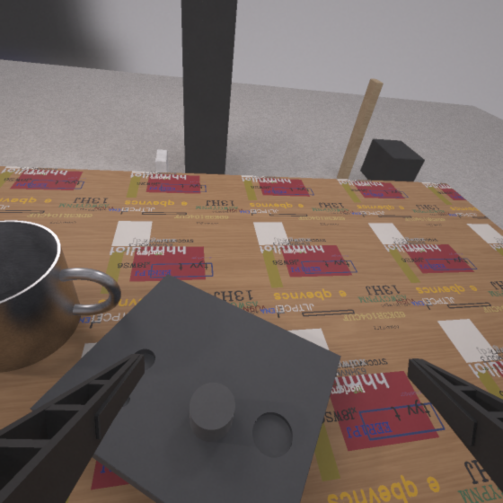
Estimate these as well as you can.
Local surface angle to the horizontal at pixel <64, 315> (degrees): 88 degrees
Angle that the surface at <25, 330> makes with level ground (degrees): 88 degrees
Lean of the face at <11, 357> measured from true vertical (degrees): 2 degrees
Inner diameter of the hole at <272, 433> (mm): 29 mm
